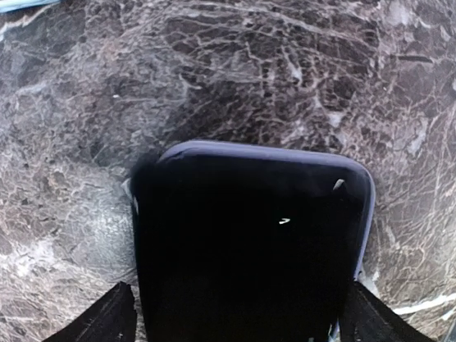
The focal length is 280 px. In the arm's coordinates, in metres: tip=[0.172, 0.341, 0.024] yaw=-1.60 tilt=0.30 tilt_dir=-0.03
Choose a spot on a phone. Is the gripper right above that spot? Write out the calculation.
Phone: at (253, 233)
Spot straight below the gripper: (237, 290)
Error right in the image: about 0.006 m
Error up in the image: about 0.025 m
Image right, in the arm's axes = (cos(yaw), sin(yaw)) = (cos(-1.60), sin(-1.60)) = (-0.029, -1.000)
Image up, in the arm's axes = (-sin(yaw), cos(yaw)) = (1.000, -0.029)
Move = error right * image right + error up * image up = 0.006 * (-0.029, -1.000) + 0.025 * (1.000, -0.029) = (0.025, -0.007) m
Goal = tip + move = (0.172, 0.341) + (0.025, -0.007) = (0.197, 0.334) m
Length of the move = sqrt(0.025^2 + (-0.007)^2) = 0.026 m
Lined up (within 0.02 m)? 0.026 >= 0.02, so no
